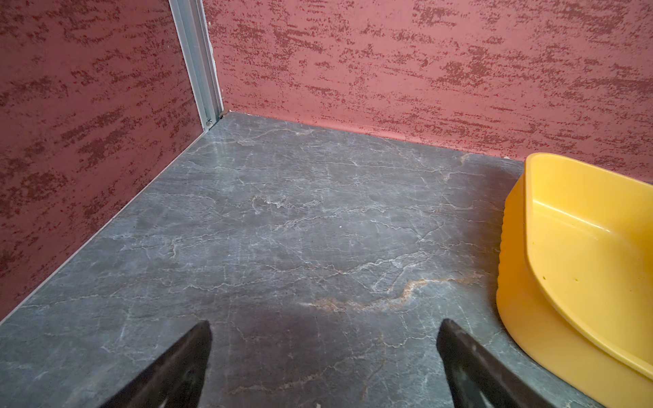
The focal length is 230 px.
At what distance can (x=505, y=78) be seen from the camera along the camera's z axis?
353 millimetres

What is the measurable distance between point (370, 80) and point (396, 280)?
310 millimetres

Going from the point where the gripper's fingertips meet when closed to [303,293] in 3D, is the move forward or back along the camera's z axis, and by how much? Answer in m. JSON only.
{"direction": "forward", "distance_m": 0.109}

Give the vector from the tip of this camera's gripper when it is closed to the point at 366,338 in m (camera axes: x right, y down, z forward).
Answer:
(0.034, 0.050, 0.088)

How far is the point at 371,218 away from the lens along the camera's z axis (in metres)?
0.273

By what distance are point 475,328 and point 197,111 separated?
51.1 centimetres

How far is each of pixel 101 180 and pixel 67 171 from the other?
0.037m

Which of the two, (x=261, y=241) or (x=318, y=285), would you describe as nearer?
(x=318, y=285)

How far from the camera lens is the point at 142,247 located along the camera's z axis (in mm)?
220

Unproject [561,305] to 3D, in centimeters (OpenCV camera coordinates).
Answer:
(14.8, 6.0, 14.3)

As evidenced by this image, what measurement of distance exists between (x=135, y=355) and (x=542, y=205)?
45.9 cm

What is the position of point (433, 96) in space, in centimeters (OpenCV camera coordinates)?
(18.5, -16.6, 38.6)

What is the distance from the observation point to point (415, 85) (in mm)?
380

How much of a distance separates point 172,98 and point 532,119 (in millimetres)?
595

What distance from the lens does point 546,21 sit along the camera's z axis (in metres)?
0.304

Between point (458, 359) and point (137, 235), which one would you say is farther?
point (137, 235)

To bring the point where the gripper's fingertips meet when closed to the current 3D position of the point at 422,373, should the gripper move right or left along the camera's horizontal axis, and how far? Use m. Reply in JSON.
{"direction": "right", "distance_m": 0.073}

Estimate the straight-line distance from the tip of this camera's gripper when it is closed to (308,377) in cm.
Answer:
9.4

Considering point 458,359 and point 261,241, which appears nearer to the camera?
point 458,359

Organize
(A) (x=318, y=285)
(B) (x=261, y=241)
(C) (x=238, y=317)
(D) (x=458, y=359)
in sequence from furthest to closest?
1. (B) (x=261, y=241)
2. (A) (x=318, y=285)
3. (C) (x=238, y=317)
4. (D) (x=458, y=359)

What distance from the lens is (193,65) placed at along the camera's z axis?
0.386 meters

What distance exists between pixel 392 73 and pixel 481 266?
0.297 metres

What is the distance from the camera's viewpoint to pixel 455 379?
8.3cm

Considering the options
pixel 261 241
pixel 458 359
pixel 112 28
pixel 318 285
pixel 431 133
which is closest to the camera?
pixel 458 359

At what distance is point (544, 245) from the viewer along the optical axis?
0.261 metres

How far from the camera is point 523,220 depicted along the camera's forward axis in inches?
7.73

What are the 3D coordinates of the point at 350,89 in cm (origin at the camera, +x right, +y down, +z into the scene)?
(4.5, -18.4, 40.0)
